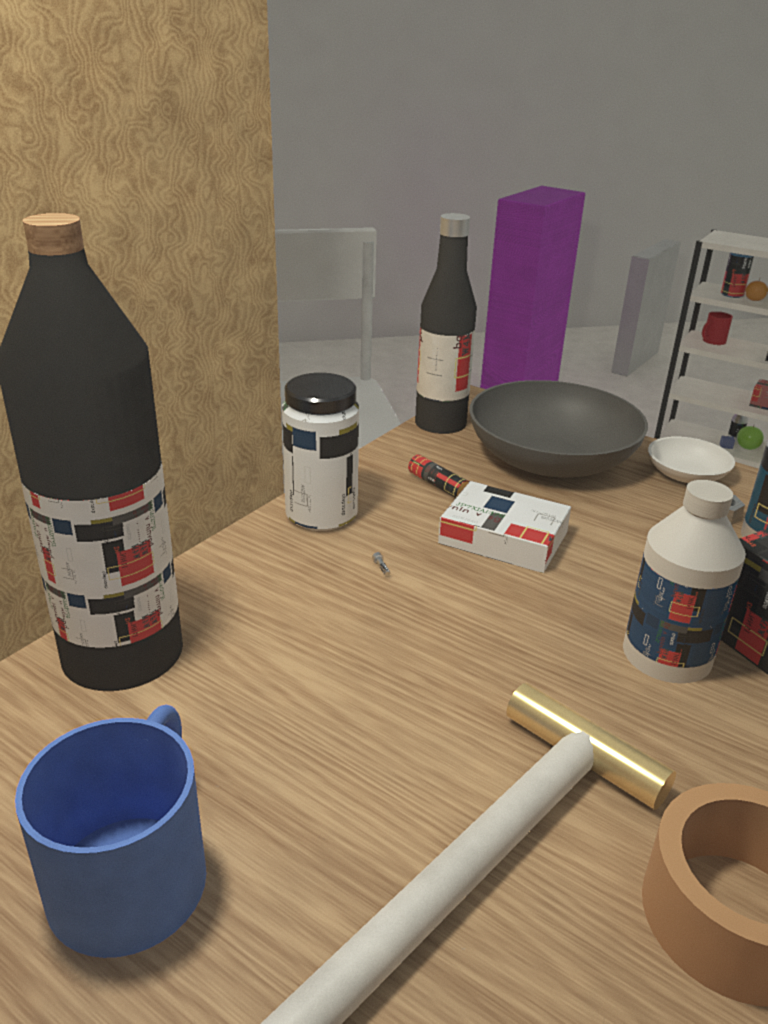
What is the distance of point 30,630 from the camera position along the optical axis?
106.7 cm

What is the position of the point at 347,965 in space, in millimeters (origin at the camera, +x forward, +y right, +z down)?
(412, -18, 217)

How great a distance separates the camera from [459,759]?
1.833 ft

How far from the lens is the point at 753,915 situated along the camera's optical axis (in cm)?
46.9

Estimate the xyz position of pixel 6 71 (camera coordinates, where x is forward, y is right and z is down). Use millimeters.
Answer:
(821, -360, -421)

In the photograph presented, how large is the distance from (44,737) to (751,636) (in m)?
0.506

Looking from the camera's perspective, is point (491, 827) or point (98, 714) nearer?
point (491, 827)

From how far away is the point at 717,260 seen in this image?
4099 millimetres

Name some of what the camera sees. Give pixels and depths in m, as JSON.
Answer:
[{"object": "jar", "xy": [320, 450], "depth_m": 0.739}, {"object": "mug", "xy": [109, 806], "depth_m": 0.496}]

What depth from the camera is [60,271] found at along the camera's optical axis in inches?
18.84

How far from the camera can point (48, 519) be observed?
533mm

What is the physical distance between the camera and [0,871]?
0.478 meters

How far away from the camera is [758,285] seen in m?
2.415

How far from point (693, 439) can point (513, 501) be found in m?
0.265

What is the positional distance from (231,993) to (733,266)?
245.7 cm

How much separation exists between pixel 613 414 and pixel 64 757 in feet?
2.266

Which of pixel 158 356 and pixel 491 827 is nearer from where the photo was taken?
pixel 491 827

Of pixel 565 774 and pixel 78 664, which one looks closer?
pixel 565 774
